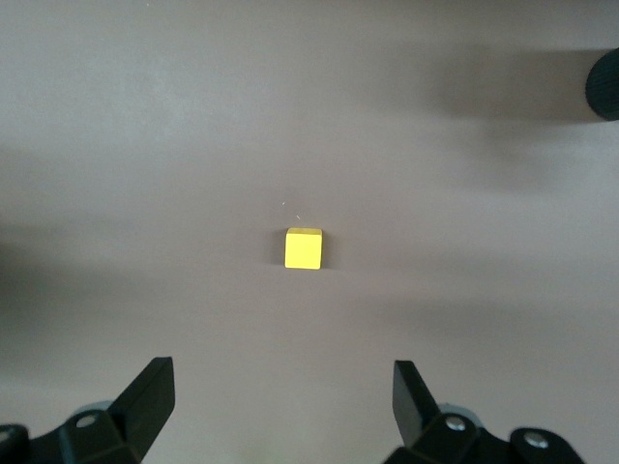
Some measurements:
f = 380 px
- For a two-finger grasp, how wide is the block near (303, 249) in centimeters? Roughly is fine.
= 5
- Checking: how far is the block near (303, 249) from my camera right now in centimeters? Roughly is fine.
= 52
